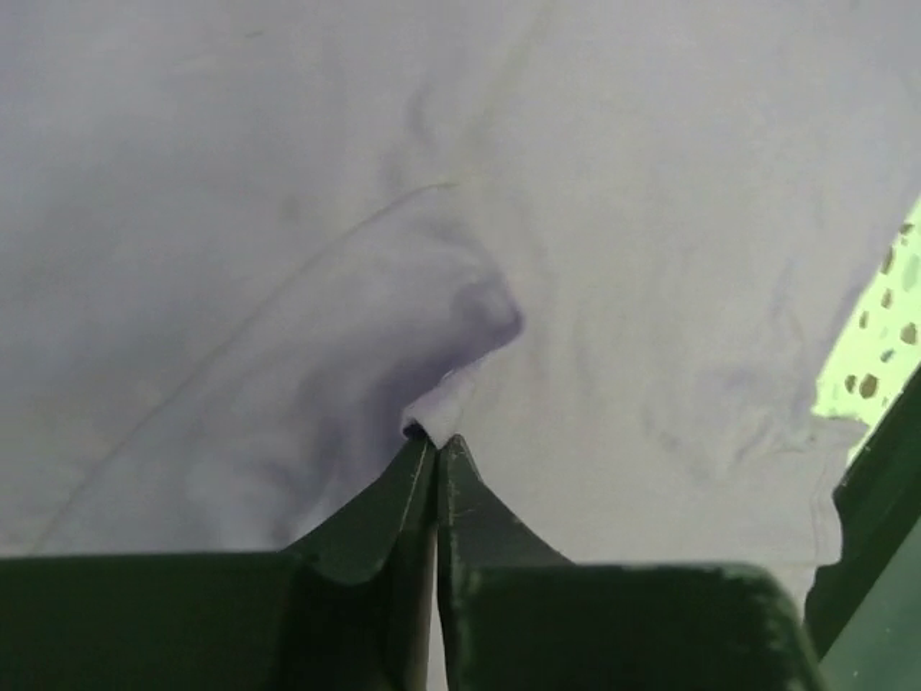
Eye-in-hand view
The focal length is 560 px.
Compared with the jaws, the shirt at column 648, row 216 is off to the right.
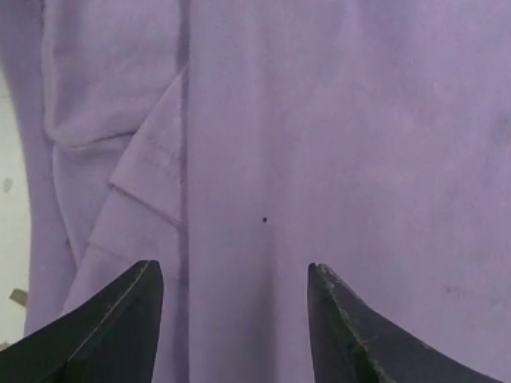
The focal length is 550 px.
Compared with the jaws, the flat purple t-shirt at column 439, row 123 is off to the right.
